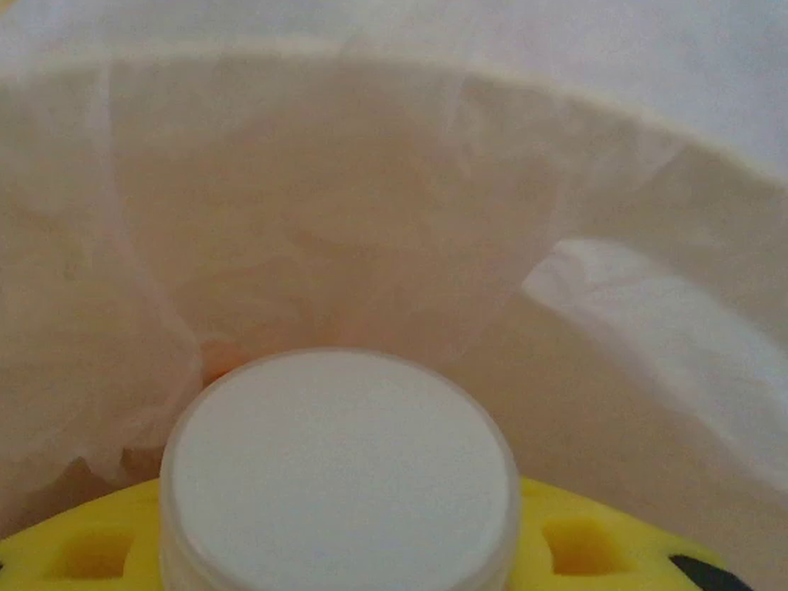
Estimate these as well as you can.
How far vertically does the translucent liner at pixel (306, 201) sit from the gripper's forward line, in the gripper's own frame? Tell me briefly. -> Target offset 4.4 cm up.
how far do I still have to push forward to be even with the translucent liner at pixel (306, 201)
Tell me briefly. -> Close to 2.3 cm.
